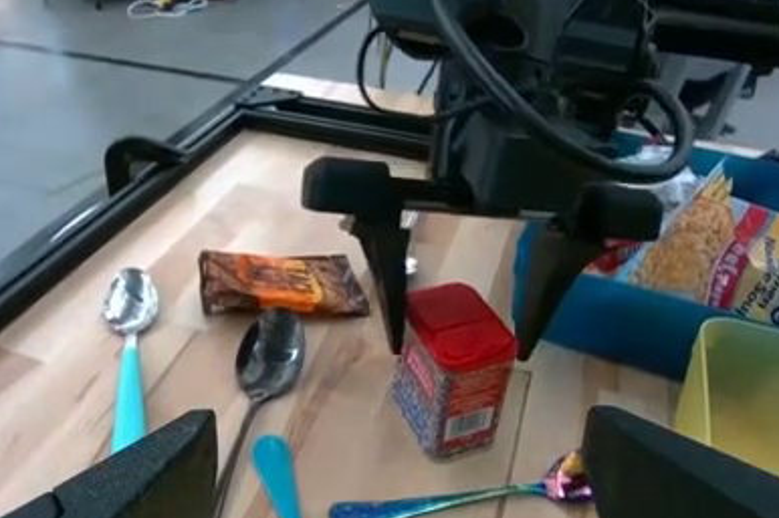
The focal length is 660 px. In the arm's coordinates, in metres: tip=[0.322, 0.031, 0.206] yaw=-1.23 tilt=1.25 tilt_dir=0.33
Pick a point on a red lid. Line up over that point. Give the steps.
Red lid: at (459, 363)
Spot straight below the gripper: below the image
Error right in the image ≈ 0.051 m
Error up in the image ≈ 0.174 m
Image right, in the arm's axes = (cos(yaw), sin(yaw)) = (cos(-1.23), sin(-1.23)) = (0.334, -0.942)
Image up, in the arm's axes = (-sin(yaw), cos(yaw)) = (0.942, 0.334)
Move = error right × image right + error up × image up = 0.051 × (0.334, -0.942) + 0.174 × (0.942, 0.334) = (0.181, 0.010) m
Goal = tip + move = (0.322, 0.031) + (0.181, 0.010) = (0.503, 0.041) m
Length of the move = √(0.181² + 0.010²) = 0.181 m
Lined up to begin with (within 0.02 m)? 0.181 ≥ 0.02, so no
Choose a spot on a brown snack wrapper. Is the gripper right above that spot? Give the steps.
Brown snack wrapper: at (283, 281)
Spot straight below the gripper: below the image
Error right in the image ≈ -0.052 m
Error up in the image ≈ 0.326 m
Image right, in the arm's axes = (cos(yaw), sin(yaw)) = (cos(-1.23), sin(-1.23)) = (0.334, -0.942)
Image up, in the arm's axes = (-sin(yaw), cos(yaw)) = (0.942, 0.334)
Move = error right × image right + error up × image up = -0.052 × (0.334, -0.942) + 0.326 × (0.942, 0.334) = (0.290, 0.158) m
Goal = tip + move = (0.322, 0.031) + (0.290, 0.158) = (0.612, 0.189) m
Length of the move = √(0.290² + 0.158²) = 0.330 m
Lined up (within 0.02 m)? 0.330 ≥ 0.02, so no
